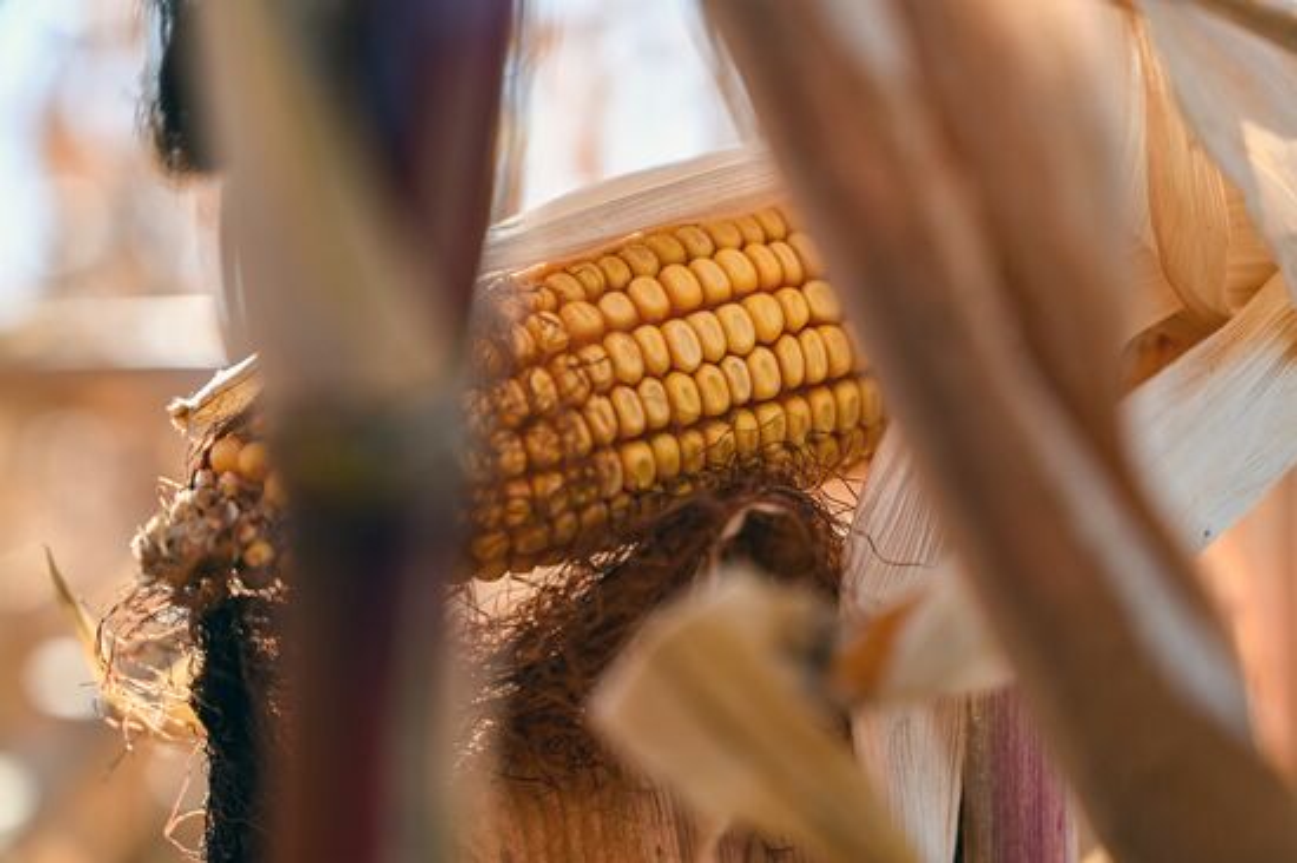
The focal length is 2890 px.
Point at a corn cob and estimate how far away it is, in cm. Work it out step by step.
Position in the image: (637, 390)
Edges: (241, 555), (840, 324)
Apparent size = √((840 − 241)² + (555 − 324)²) = 642 px
Actual size ≈ 11.5 cm
Distance = focal length × actual size ÷ apparent size = 2890 × 11.5 ÷ 642 = 51.8 cm
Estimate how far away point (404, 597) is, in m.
0.297
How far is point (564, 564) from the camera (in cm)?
51.1
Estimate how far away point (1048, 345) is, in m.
0.371
